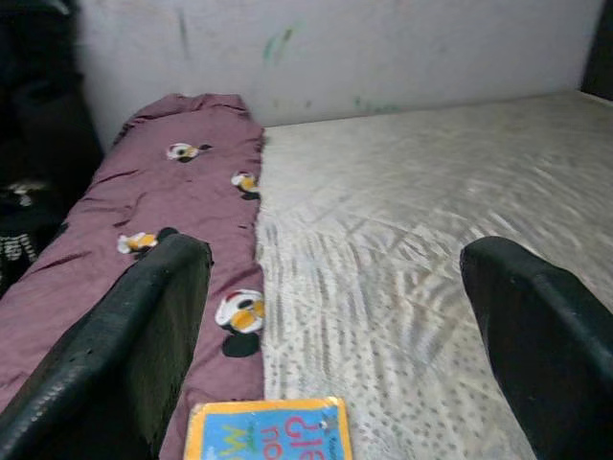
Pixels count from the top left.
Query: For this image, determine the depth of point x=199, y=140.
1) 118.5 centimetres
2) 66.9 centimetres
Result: 1
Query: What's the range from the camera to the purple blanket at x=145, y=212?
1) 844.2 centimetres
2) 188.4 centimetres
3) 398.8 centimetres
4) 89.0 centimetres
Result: 4
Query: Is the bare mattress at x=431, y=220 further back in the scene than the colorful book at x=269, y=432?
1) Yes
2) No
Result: 1
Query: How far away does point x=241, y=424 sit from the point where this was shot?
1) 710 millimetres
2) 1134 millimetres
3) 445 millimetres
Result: 3
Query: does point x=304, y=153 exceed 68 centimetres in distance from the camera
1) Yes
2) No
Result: 1
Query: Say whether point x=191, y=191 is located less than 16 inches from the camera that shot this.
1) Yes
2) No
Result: 2
